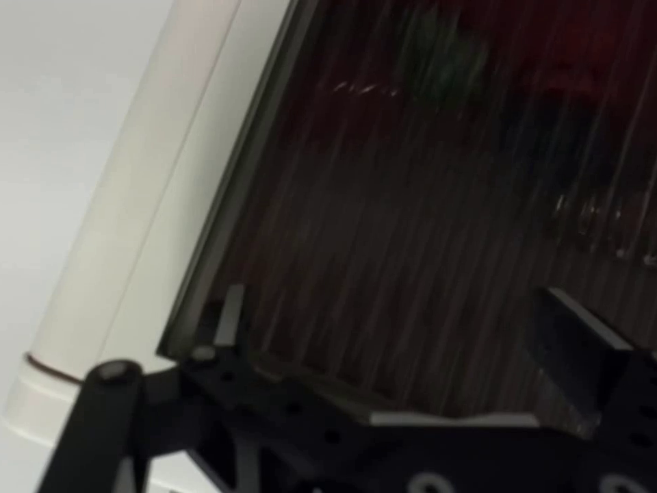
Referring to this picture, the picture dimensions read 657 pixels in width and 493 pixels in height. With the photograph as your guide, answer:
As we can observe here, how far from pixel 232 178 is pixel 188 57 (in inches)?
1.76

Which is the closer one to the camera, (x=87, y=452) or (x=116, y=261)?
(x=87, y=452)

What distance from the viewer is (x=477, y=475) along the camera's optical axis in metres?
0.087

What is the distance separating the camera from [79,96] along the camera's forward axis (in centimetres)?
41.5

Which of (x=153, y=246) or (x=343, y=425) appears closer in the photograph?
(x=343, y=425)

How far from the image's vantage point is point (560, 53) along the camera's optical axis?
34.6cm

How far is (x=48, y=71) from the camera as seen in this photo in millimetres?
413

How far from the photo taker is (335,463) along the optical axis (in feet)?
0.262

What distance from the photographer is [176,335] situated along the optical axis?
164mm

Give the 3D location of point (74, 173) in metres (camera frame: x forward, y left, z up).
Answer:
(0.415, 0.217, 0.062)

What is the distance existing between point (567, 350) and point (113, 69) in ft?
1.360

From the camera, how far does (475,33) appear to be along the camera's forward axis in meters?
0.327

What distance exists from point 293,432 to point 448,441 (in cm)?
2.9

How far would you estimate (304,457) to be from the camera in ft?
0.270

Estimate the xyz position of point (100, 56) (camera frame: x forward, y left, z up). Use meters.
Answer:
(0.418, 0.195, 0.163)

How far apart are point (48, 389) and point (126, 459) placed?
3.20 inches

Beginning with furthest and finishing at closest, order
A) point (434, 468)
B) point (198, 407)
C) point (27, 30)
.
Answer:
point (27, 30), point (198, 407), point (434, 468)

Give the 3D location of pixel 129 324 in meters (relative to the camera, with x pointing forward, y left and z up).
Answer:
(0.158, 0.064, -0.025)

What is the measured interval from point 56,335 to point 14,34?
376mm

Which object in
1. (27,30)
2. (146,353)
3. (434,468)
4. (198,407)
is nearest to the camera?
(434,468)

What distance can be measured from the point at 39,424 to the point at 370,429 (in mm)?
115

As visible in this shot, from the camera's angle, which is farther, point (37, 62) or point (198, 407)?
point (37, 62)

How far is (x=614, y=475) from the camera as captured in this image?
78 mm
